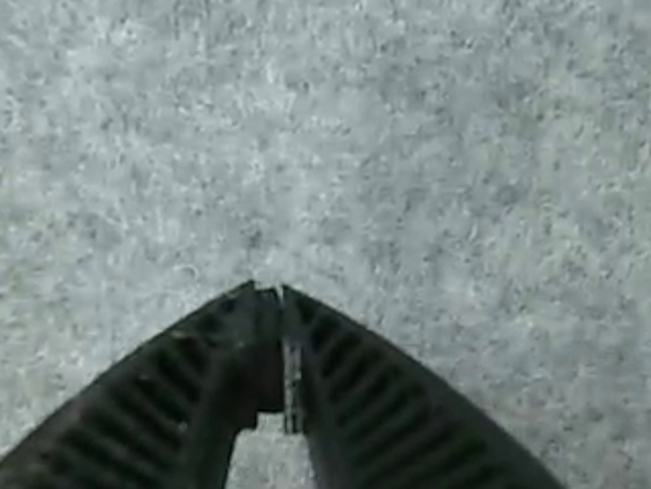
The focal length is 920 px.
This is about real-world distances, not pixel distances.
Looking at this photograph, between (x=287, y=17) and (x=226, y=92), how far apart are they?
0.015 meters

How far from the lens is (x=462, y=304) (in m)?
0.162

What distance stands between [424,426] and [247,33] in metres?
0.069

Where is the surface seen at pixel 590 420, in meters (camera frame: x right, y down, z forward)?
(0.050, 0.033, 0.175)

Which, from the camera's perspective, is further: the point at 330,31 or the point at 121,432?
the point at 330,31

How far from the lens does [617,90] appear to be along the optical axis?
0.157 metres

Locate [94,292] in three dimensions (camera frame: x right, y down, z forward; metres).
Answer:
(-0.037, 0.008, 0.150)

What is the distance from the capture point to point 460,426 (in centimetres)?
10.4

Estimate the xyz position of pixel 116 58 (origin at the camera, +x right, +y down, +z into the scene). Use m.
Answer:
(-0.032, -0.028, 0.140)

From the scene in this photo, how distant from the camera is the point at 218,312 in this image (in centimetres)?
12.5

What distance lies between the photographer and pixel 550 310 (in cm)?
16.6

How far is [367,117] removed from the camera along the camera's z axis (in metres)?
0.149

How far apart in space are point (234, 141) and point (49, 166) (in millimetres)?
29

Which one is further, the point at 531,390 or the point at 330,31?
the point at 531,390

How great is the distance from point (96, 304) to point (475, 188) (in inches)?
2.58

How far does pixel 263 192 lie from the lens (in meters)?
0.150

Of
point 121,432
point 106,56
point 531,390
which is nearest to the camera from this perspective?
point 121,432

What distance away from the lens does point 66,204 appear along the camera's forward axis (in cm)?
14.5

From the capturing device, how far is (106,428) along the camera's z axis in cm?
10.3

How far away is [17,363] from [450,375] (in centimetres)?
7.3

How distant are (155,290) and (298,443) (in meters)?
0.038

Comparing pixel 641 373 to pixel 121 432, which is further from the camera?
pixel 641 373

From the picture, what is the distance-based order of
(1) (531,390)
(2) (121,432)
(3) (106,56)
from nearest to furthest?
(2) (121,432)
(3) (106,56)
(1) (531,390)
